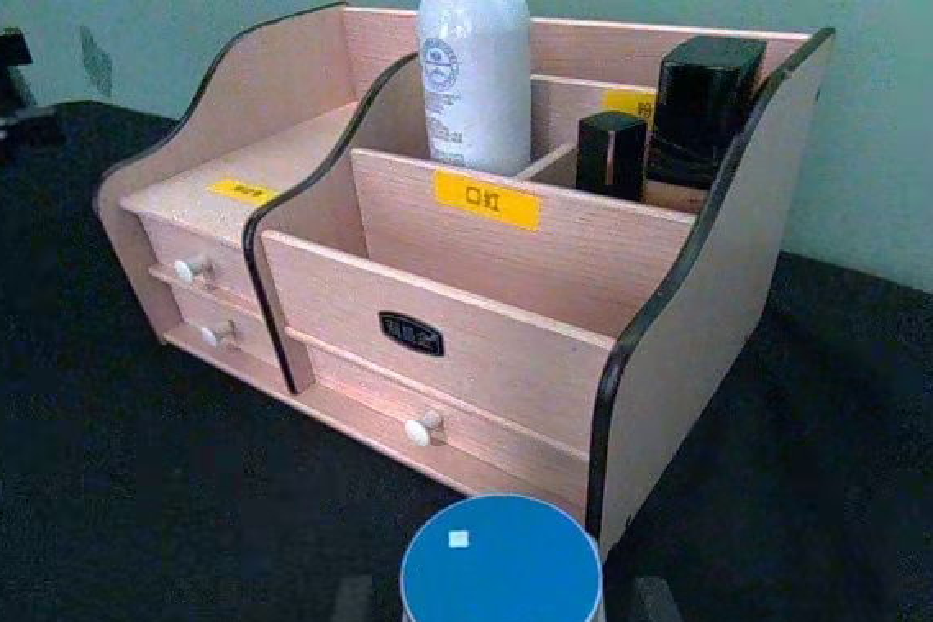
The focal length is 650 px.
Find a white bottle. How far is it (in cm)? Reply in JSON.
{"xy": [474, 41], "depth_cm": 23.7}
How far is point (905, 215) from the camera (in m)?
0.351
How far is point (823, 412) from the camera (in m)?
0.285
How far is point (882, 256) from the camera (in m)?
0.370
